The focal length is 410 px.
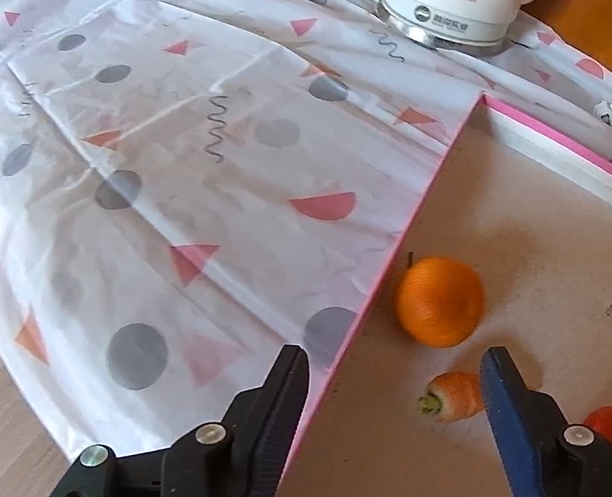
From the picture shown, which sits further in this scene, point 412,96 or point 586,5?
point 586,5

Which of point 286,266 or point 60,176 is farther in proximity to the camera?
point 60,176

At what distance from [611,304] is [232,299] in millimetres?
225

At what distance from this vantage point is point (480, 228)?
228mm

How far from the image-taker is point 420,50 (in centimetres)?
34.1

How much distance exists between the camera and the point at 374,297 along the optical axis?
167 millimetres

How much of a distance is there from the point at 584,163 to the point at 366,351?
0.744ft

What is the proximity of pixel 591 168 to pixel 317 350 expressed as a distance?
0.246m

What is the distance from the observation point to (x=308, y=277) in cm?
20.2

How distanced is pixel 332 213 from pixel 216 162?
7.9cm

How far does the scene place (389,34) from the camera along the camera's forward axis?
0.352 m

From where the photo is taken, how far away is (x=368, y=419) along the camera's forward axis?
16.1 cm

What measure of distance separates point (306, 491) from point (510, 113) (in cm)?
27.8

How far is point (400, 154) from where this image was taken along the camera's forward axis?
0.264 metres

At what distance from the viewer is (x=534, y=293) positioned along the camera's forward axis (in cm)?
20.4

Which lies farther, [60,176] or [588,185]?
[588,185]

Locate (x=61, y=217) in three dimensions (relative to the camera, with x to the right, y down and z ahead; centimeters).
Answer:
(-14.5, -1.7, 20.9)

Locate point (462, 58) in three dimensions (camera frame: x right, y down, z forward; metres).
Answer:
(0.146, -0.188, 0.348)

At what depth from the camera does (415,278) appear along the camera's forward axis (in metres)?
0.167

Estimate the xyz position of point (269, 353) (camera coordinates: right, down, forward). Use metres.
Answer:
(-0.017, 0.046, 0.178)

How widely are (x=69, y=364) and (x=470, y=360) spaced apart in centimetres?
19.9

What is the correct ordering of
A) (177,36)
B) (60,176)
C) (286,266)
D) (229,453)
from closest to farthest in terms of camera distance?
(229,453)
(286,266)
(60,176)
(177,36)

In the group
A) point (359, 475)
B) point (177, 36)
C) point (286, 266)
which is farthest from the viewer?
point (177, 36)
